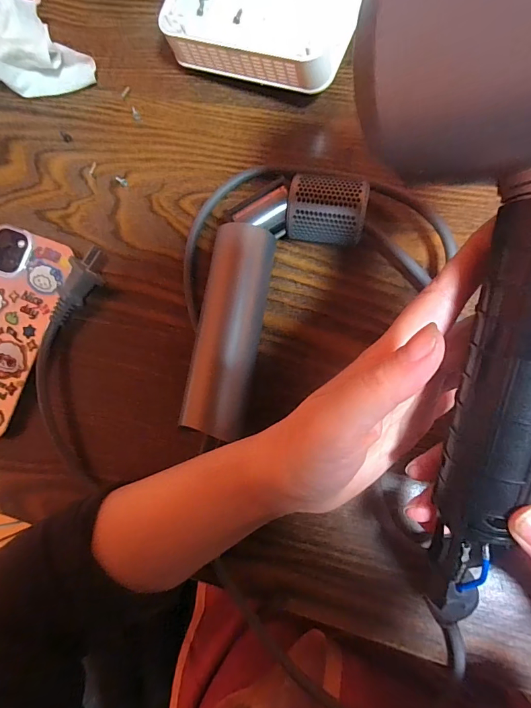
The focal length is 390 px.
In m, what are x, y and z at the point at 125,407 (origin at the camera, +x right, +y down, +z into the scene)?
(-0.097, 0.037, 0.269)

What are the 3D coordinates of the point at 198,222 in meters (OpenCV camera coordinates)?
(-0.045, -0.089, 0.263)

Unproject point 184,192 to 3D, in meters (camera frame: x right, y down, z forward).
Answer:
(-0.057, -0.114, 0.273)

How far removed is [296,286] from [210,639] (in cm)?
35.4

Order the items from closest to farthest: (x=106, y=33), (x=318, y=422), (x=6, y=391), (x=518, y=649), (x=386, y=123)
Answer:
1. (x=386, y=123)
2. (x=318, y=422)
3. (x=518, y=649)
4. (x=6, y=391)
5. (x=106, y=33)

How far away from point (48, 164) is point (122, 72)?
0.09 meters

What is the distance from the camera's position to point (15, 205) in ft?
0.94

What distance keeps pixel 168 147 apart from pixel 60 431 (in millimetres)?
212

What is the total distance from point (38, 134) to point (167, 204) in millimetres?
117

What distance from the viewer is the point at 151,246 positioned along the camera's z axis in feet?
0.89

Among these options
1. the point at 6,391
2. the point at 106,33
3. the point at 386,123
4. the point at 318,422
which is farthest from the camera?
the point at 106,33

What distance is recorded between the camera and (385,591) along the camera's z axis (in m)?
0.23

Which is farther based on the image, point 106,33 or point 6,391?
point 106,33

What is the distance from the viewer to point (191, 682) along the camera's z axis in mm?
363

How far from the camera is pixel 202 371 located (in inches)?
8.77

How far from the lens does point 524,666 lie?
0.22 meters

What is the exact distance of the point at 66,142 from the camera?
28.6 cm

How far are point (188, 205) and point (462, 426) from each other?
22.4 centimetres

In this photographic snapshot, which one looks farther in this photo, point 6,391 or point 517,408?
point 6,391

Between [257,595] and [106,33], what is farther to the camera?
[106,33]

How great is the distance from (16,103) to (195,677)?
1.683ft

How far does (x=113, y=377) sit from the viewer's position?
0.27m

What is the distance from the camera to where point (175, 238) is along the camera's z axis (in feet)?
0.89
